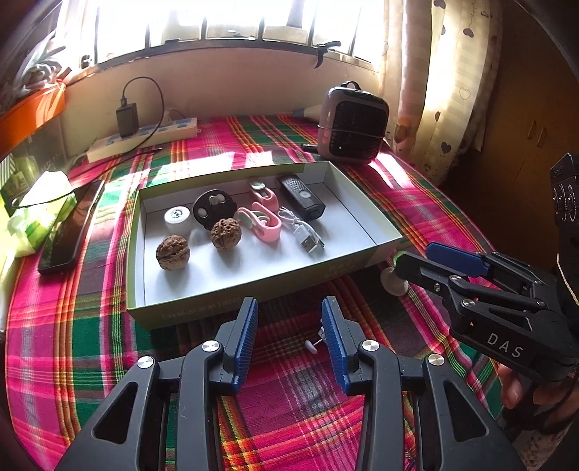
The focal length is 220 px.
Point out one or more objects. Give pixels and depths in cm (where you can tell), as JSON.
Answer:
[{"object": "dark phone", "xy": [70, 226]}, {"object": "coiled white USB cable", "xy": [304, 232]}, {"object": "white round cap", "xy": [177, 217], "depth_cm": 19.7}, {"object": "shallow green-sided box", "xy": [252, 285], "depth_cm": 14.9}]

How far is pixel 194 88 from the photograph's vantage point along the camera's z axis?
404 millimetres

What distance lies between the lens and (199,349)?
0.074 m

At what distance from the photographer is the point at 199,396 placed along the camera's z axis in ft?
0.169

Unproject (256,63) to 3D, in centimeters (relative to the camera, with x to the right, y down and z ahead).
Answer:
(-8.3, -45.3, 41.2)

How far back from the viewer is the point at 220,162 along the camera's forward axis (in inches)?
12.36

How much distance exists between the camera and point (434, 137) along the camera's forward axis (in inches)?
27.18

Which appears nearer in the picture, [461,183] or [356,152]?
[356,152]

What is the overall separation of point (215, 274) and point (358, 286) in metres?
0.130

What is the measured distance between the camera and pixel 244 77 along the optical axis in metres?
0.432

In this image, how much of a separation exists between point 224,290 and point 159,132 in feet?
1.270

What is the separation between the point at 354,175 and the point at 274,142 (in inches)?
6.62

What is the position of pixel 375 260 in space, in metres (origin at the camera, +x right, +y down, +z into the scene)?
(0.084, 0.014, 0.208)

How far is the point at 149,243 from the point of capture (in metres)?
0.193

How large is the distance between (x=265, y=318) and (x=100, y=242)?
0.207 metres

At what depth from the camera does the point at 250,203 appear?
0.828 feet

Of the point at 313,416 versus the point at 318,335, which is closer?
the point at 313,416

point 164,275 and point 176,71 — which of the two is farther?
point 176,71
